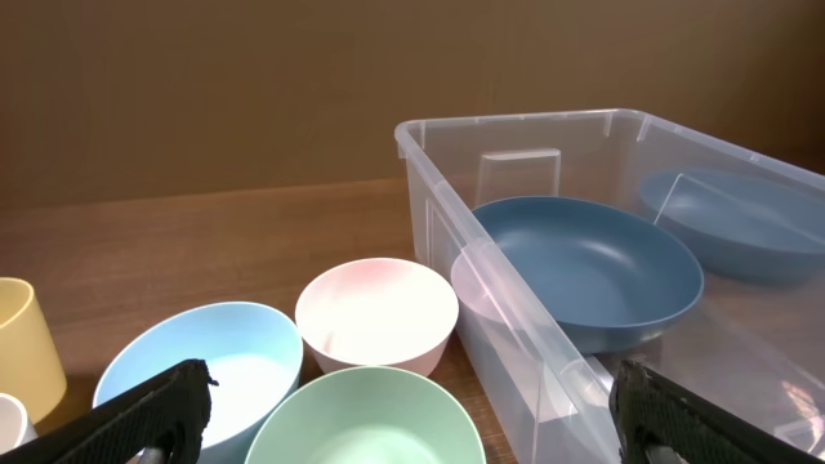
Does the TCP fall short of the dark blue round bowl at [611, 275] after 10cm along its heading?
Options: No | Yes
Yes
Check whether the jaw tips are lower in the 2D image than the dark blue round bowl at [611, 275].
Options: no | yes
yes
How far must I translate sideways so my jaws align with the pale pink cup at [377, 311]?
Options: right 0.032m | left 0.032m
left 0.032m
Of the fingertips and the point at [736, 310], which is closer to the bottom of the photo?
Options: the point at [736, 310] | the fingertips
the fingertips
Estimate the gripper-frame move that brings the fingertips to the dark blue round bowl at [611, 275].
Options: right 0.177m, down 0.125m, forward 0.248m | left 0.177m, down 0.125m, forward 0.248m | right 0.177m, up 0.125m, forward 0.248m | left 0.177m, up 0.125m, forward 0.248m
right 0.177m, down 0.125m, forward 0.248m
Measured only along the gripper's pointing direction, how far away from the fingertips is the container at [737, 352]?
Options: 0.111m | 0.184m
0.184m
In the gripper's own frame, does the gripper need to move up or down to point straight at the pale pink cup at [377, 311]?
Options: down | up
down
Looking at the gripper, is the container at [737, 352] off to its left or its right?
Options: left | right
right
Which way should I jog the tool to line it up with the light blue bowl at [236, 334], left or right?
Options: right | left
left
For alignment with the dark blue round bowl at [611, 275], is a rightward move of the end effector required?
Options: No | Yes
Yes
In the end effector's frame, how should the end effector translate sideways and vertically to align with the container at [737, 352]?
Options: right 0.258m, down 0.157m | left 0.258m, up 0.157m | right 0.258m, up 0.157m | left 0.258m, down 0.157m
right 0.258m, down 0.157m
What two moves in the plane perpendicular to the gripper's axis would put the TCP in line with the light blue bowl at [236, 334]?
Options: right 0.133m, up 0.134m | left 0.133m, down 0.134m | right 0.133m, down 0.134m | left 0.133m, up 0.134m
left 0.133m, down 0.134m
